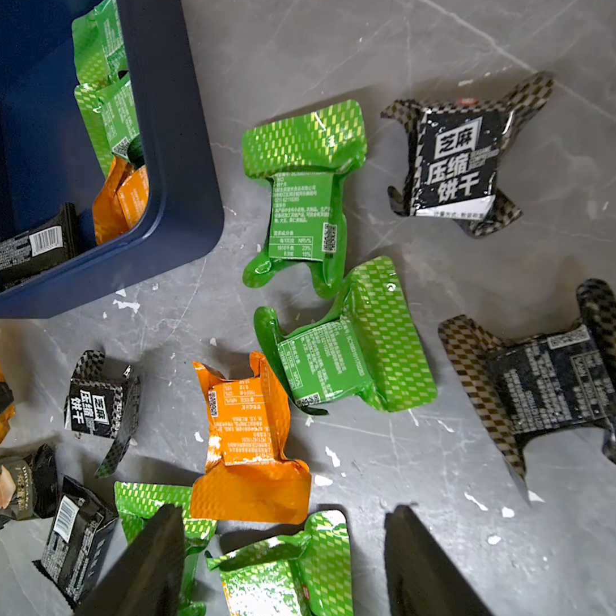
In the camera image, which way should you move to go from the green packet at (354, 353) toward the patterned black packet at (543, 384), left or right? right
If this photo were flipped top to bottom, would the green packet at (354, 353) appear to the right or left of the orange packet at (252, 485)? right
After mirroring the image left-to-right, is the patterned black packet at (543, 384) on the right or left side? left
